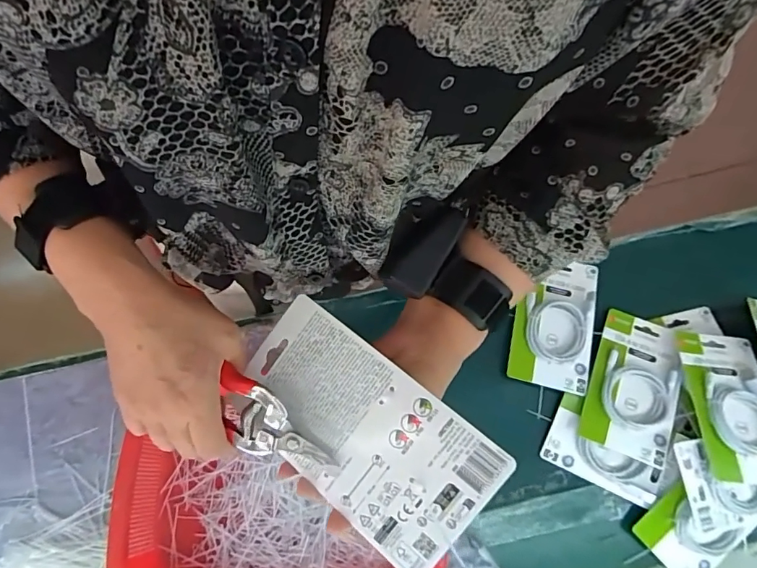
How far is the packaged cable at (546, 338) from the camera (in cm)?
60.8
